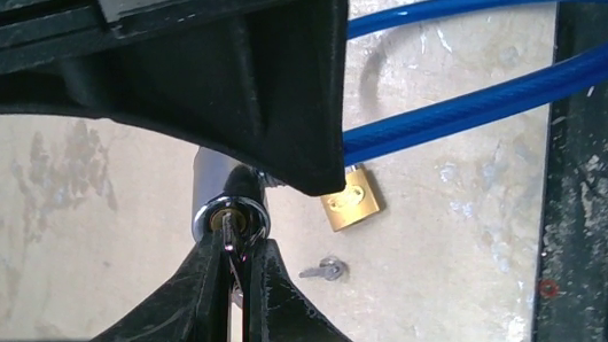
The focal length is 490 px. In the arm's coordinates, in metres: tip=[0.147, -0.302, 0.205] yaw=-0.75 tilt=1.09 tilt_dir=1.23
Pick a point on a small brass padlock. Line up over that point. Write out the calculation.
Small brass padlock: pixel (351, 206)
Spot straight below the gripper: (441, 234)
Gap right in the picture ≈ -0.055 m
Gap up in the picture ≈ 0.017 m
Picture right, in the arm's axes = (cos(yaw), sin(yaw)) = (cos(-0.75), sin(-0.75)) = (0.732, -0.682)
Picture up, in the arm's axes = (-sin(yaw), cos(yaw)) = (0.682, 0.732)
Move = gap right × picture right + gap up × picture up = -0.055 × (0.732, -0.682) + 0.017 × (0.682, 0.732) = (-0.029, 0.050) m
Target = tip + move = (0.147, -0.302) + (-0.029, 0.050) = (0.118, -0.252) m
Length of the move = √((-0.029)² + 0.050²) = 0.058 m
Lined up already (within 0.02 m)? 0.058 ≥ 0.02, so no
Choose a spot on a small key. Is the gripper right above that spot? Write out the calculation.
Small key: pixel (334, 269)
Spot straight below the gripper: (441, 234)
Gap right in the picture ≈ -0.072 m
Gap up in the picture ≈ -0.025 m
Picture right, in the arm's axes = (cos(yaw), sin(yaw)) = (cos(-0.75), sin(-0.75)) = (0.732, -0.682)
Picture up, in the arm's axes = (-sin(yaw), cos(yaw)) = (0.682, 0.732)
Move = gap right × picture right + gap up × picture up = -0.072 × (0.732, -0.682) + (-0.025) × (0.682, 0.732) = (-0.070, 0.031) m
Target = tip + move = (0.147, -0.302) + (-0.070, 0.031) = (0.077, -0.271) m
Length of the move = √((-0.070)² + 0.031²) = 0.077 m
Lined up (within 0.02 m)? 0.077 ≥ 0.02, so no
